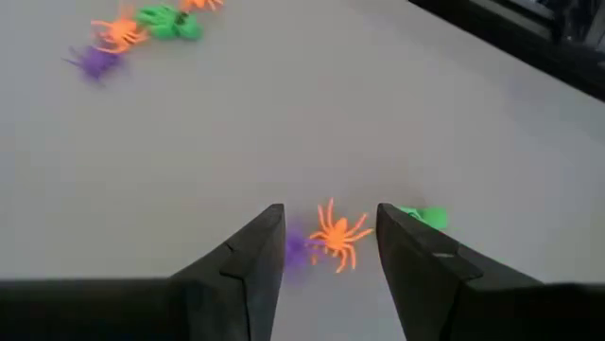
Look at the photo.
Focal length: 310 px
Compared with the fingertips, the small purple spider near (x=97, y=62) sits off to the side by 0.130 meters to the left.
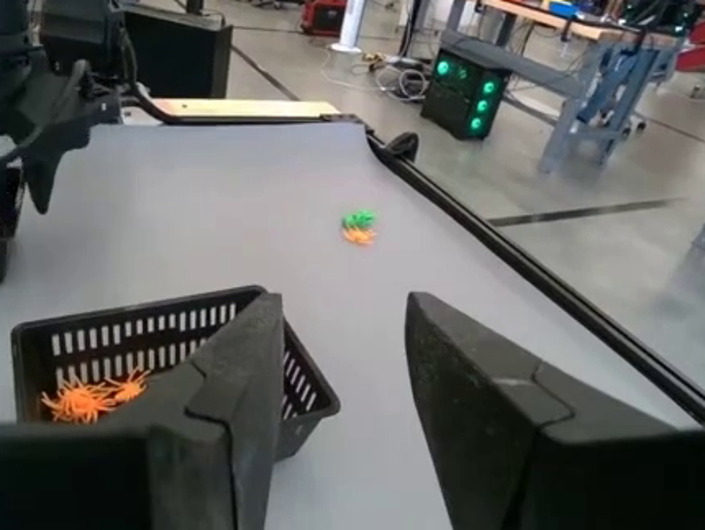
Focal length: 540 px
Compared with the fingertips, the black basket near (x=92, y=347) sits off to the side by 0.131 meters to the left.
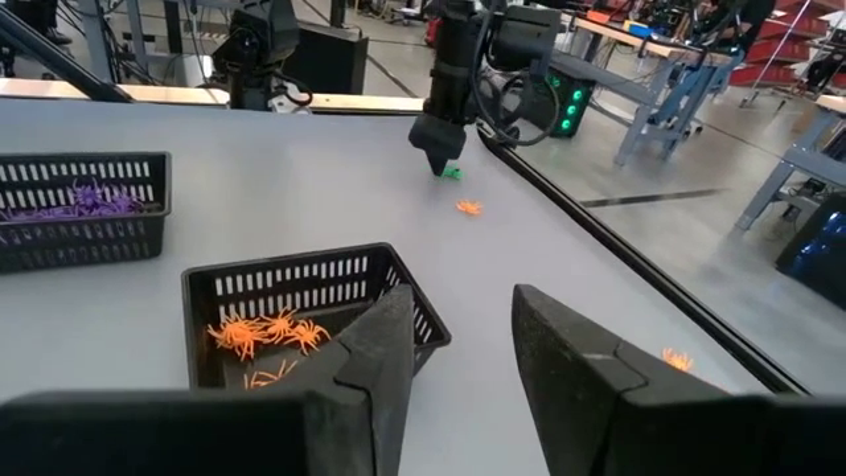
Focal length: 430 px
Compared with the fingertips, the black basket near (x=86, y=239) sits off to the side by 0.269 meters to the left.
